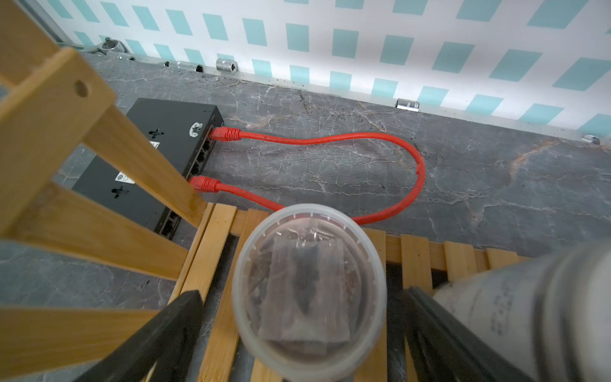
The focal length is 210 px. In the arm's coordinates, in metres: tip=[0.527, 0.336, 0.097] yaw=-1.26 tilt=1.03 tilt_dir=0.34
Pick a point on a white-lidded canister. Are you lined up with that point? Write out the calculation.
White-lidded canister: pixel (535, 307)
Where the gripper would land if lowered straight down: (302, 307)
Gap right in the picture ~ 0.075 m
Gap up in the picture ~ -0.002 m
Picture right, in the arm's axes = (cos(yaw), sin(yaw)) = (cos(-1.26), sin(-1.26)) = (0.306, -0.952)
Picture up, in the arm's axes = (-sin(yaw), cos(yaw)) = (0.952, 0.306)
Move = gap right * picture right + gap up * picture up = 0.075 * (0.306, -0.952) + (-0.002) * (0.952, 0.306) = (0.021, -0.072) m
Goal = tip + move = (0.527, 0.336) + (0.021, -0.072) = (0.548, 0.264) m
Distance to move = sqrt(0.021**2 + (-0.072)**2) = 0.075 m
Lined up (within 0.02 m)? 0.075 >= 0.02, so no
